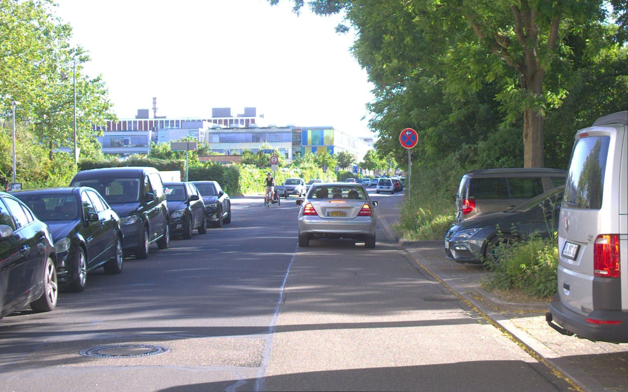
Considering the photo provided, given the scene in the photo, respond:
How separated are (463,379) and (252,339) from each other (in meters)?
2.54

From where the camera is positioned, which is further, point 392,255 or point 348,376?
point 392,255

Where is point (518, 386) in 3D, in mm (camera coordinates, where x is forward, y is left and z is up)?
(8481, -1562, -1468)

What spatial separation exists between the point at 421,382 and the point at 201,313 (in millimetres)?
4555

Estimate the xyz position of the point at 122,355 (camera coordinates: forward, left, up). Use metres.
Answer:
(9.69, 1.64, -1.41)

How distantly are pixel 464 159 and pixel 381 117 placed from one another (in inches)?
574

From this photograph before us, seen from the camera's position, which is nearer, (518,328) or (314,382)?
(314,382)

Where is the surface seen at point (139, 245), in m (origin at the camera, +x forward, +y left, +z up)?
(21.01, 3.24, -1.00)

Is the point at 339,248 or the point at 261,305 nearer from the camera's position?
the point at 261,305

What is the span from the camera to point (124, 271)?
18208mm

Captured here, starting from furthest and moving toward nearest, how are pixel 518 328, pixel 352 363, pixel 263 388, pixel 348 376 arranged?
1. pixel 518 328
2. pixel 352 363
3. pixel 348 376
4. pixel 263 388

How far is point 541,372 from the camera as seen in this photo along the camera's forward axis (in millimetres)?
9134

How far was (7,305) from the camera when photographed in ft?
35.2

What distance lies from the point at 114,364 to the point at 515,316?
512 centimetres

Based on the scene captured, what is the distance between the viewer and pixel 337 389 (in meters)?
8.17

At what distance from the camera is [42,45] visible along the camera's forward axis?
189ft

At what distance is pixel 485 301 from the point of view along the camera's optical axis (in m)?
14.0

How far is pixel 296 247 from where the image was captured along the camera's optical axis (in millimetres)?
24656

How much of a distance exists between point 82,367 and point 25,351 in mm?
1196

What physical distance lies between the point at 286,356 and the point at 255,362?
35 centimetres

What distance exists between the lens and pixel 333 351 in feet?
32.7

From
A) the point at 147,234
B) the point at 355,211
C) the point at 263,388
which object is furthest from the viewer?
the point at 355,211

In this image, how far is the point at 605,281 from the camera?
26.9 feet
